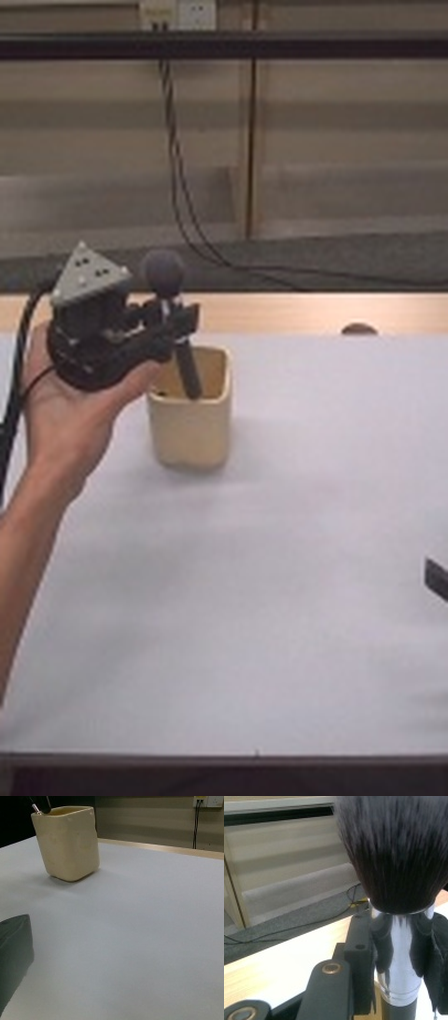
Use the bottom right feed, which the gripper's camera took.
Which is closer to where the photo was taken from, pixel (293, 884) or pixel (244, 954)? Answer in JSON. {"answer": "pixel (244, 954)"}
Which of these is closer to the viewer: pixel (265, 849) or pixel (308, 935)? Answer in JSON. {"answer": "pixel (308, 935)"}
Distance of pixel (263, 948) from the lens in feet? Answer in JSON. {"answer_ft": 4.6}
So how far away from us is pixel (291, 827) in this picture in feet? Answer in JSON. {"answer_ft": 4.6}
Pixel (235, 848) is how far from the camera in feet? Answer in JSON. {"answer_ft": 4.3}
dist pixel (244, 954) to pixel (263, 948) in feet? Answer in JSON. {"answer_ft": 0.3}
